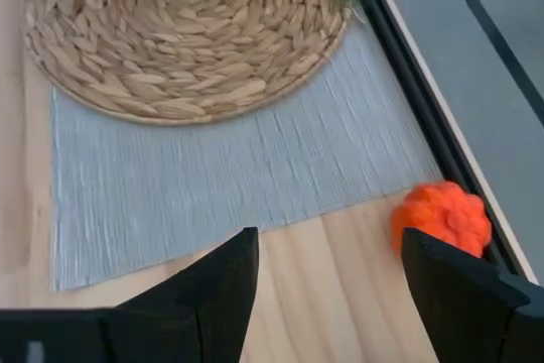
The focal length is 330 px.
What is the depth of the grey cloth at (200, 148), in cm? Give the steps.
Actual span ≈ 35.9 cm
Opposite edges: (54, 193), (399, 88)
Span in pixels = √((399 − 54)² + (193 − 88)²) = 361 px
Depth = focal length × actual span ÷ span in pixels = 330 × 35.9 ÷ 361 = 32.8 cm
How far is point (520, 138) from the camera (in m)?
1.31
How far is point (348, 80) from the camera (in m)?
0.36
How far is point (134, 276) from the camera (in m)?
0.28
